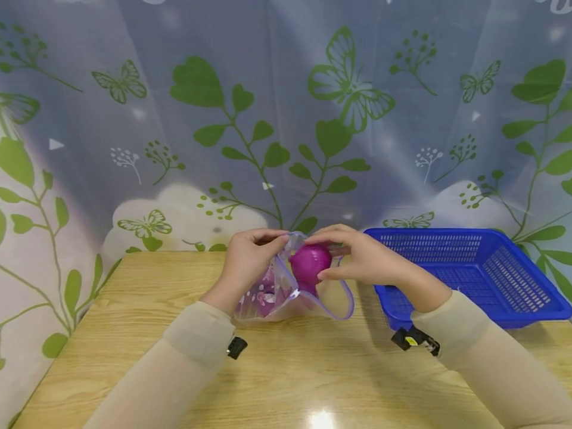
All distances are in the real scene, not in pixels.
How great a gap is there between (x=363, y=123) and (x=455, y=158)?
0.786 feet

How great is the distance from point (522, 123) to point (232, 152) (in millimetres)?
571

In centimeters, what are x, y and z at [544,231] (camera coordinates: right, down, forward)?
(58.0, 4.4, 62.1)

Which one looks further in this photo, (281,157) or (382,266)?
(281,157)

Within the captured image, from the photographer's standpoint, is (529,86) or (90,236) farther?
(90,236)

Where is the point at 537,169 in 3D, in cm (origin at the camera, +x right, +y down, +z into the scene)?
(50.0, -10.0, 55.2)

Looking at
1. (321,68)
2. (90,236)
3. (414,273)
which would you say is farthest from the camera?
(90,236)

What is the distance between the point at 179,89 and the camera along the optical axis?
493 mm

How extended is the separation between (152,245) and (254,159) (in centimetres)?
38.7

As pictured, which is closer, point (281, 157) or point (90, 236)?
point (281, 157)

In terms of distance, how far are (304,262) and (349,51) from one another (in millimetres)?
360

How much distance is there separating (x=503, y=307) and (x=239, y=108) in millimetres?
694

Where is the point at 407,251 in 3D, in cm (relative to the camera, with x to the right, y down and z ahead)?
(30.7, 10.4, 73.4)

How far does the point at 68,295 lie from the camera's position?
59.8 cm

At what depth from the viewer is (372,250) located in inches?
15.49

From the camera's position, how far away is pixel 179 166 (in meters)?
0.595

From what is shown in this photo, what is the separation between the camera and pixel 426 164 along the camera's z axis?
1.938 ft

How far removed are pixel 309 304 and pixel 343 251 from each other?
113 mm

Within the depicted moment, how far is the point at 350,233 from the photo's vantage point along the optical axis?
0.414 m

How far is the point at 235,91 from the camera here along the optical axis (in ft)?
1.612

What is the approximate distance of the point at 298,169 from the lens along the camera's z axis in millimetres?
587

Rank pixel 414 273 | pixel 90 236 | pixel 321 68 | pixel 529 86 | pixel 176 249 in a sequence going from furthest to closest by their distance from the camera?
pixel 176 249
pixel 90 236
pixel 529 86
pixel 321 68
pixel 414 273

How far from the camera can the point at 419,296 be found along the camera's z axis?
1.204ft
